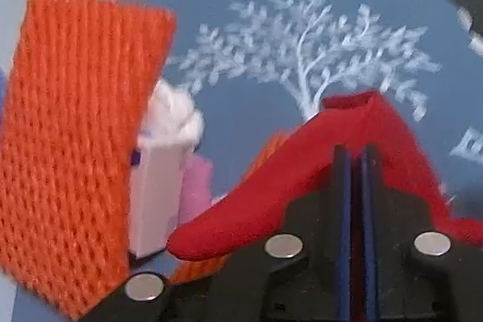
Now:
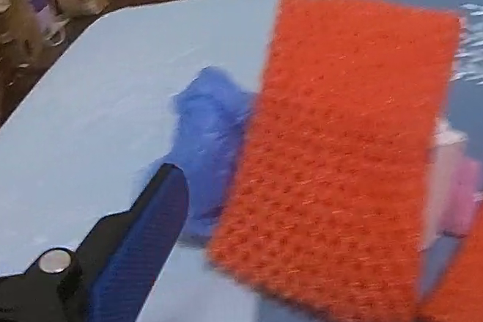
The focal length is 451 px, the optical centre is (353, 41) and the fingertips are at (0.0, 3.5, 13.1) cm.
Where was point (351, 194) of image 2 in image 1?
[64, 191]
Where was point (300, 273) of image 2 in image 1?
[35, 267]
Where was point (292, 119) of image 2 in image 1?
[26, 116]
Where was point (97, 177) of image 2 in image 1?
out of view
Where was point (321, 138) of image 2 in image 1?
[45, 135]
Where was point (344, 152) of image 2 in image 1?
[60, 149]
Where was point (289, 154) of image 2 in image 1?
[23, 150]
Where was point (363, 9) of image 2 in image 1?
[89, 7]
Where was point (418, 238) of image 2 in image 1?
[119, 240]
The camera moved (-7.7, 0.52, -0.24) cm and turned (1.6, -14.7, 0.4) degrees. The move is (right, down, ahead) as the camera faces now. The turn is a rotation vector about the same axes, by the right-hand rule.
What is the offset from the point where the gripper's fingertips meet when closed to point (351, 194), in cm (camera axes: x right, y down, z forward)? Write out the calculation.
Same point in image 1: (64, 191)
Lens distortion: too large to triangulate
Depth by eye: about 17.9 cm
Right of the camera: about -0.1 cm
Down from the camera: about 6.3 cm
Offset = (right, down, depth) - fingertips = (-0.1, 6.3, 17.9) - (0.0, 3.5, 13.1) = (-0.1, 2.8, 4.8) cm
Would the fingertips close on that exact spot? no
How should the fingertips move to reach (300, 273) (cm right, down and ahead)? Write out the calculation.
Same point in image 1: (35, 267)
Lens distortion: too large to triangulate
Depth by eye: about 17.4 cm
Right of the camera: about -2.2 cm
Down from the camera: about 10.0 cm
Offset = (right, down, depth) - fingertips = (-2.2, 10.0, 17.4) - (0.0, 3.5, 13.1) = (-2.2, 6.5, 4.3) cm
Would the fingertips close on that exact spot? no
